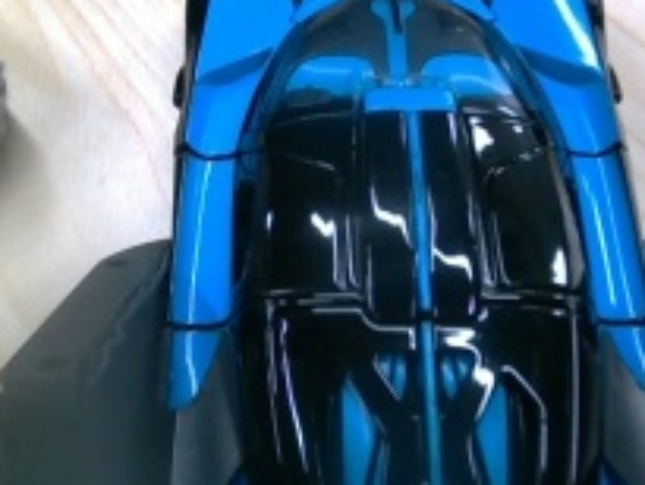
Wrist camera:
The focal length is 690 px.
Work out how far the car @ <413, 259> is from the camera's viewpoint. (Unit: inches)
2.8
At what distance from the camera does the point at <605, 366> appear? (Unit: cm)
7.2
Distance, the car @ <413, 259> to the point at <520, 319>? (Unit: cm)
1.3
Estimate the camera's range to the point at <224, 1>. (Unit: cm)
9.3
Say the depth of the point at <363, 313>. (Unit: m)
0.071
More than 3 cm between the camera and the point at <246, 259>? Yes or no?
yes
